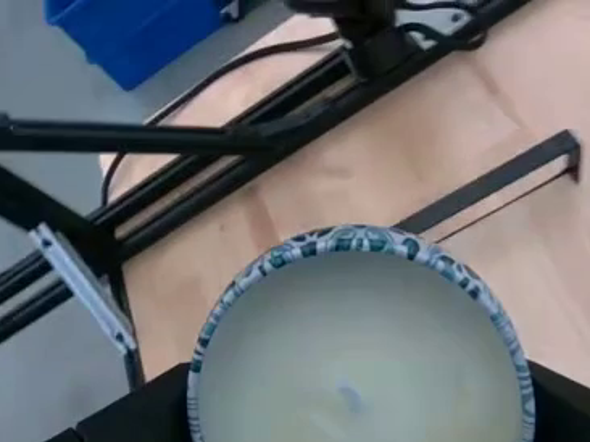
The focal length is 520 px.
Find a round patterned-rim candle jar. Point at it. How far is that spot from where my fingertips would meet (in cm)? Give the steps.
Where the fingertips would meet: pixel (349, 382), depth ~ 10.9 cm
Round patterned-rim candle jar: pixel (363, 418), depth ~ 9.2 cm
Ahead = object depth - fingertip depth = 9.2 - 10.9 = -1.7 cm
Right of the fingertips ~ 0.1 cm
Down from the fingertips ~ 0.4 cm
Distance = sqrt(ahead**2 + right**2 + down**2) = sqrt((-1.7)**2 + 0.1**2 + 0.4**2) = 1.7 cm
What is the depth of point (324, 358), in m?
0.091
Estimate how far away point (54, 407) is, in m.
1.701
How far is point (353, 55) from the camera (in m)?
0.501
